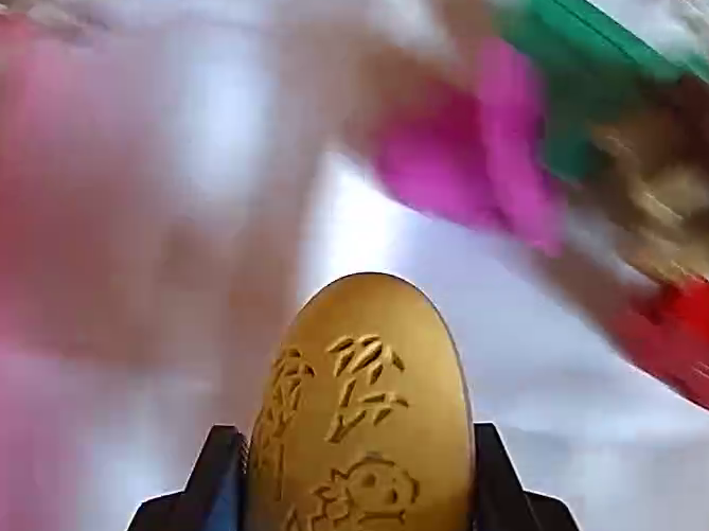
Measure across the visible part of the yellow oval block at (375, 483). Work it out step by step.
Real size ≈ 3.7 cm
Opposite edges: (247, 474), (470, 490)
Size in pixels = √((470 - 247)² + (490 - 474)²) = 224 px
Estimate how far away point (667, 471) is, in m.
0.152
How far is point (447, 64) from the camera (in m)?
0.224
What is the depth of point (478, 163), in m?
0.171
